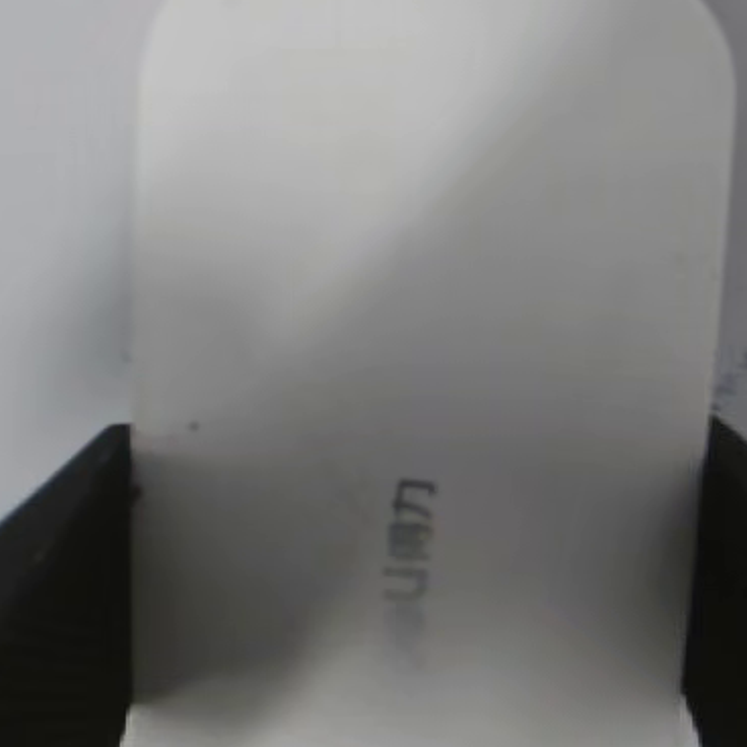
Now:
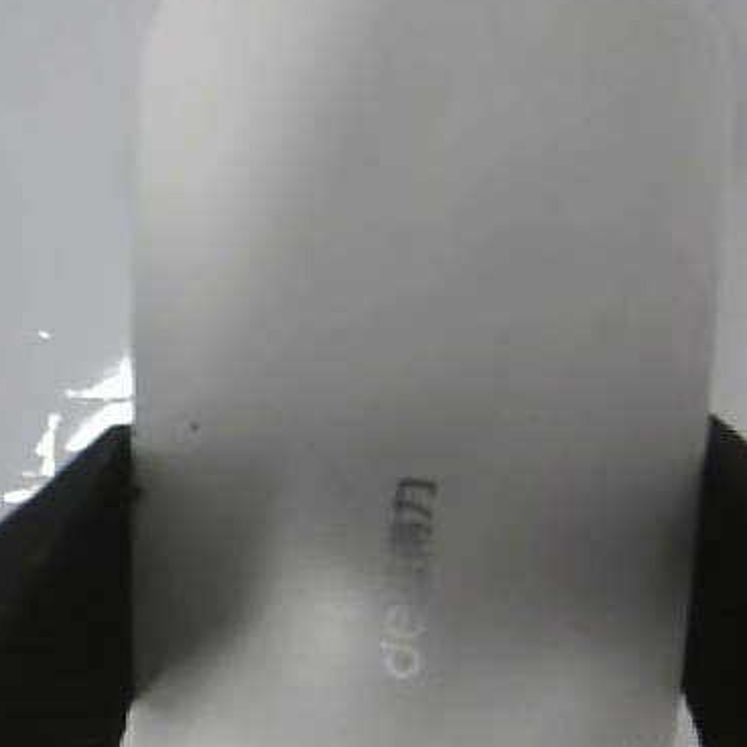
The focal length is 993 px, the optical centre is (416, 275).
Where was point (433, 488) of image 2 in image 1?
moved
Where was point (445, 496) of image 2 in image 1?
moved
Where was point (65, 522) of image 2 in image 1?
on the gripper
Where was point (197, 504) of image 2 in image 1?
moved
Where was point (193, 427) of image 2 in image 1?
moved
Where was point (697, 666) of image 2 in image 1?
on the gripper
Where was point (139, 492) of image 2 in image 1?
on the gripper
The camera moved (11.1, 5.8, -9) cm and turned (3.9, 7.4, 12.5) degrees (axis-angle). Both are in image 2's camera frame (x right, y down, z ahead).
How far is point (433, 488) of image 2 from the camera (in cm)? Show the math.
Match in image 1: it moved, so can't triangulate
Estimated depth ≈ 10.1 cm
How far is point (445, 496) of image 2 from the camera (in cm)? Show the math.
Match in image 1: it moved, so can't triangulate
Estimated depth ≈ 10.1 cm
